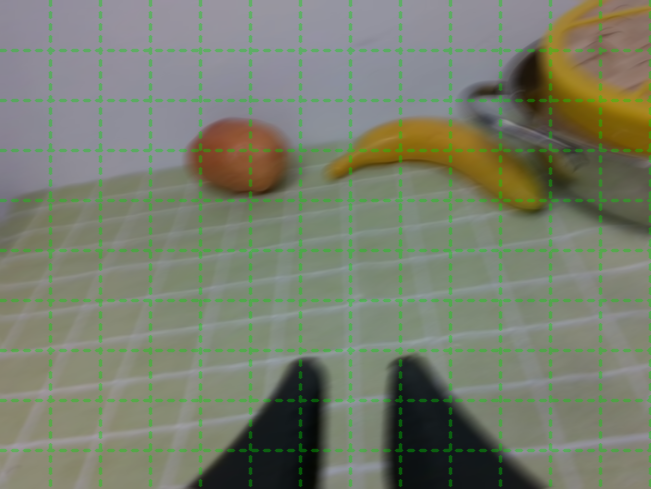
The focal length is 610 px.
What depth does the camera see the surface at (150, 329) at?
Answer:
Around 39.9 centimetres.
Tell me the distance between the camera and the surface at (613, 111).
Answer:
Around 35.3 centimetres.
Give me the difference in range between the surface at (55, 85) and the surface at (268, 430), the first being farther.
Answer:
45.2 centimetres, approximately.
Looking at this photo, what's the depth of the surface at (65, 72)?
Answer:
Roughly 53.2 centimetres.
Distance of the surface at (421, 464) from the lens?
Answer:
I'd estimate 8.3 centimetres.
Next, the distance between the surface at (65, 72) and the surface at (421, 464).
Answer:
About 53.6 centimetres apart.
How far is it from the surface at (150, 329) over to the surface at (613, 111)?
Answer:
It's about 31.3 centimetres.
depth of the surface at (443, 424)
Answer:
8.9 centimetres.
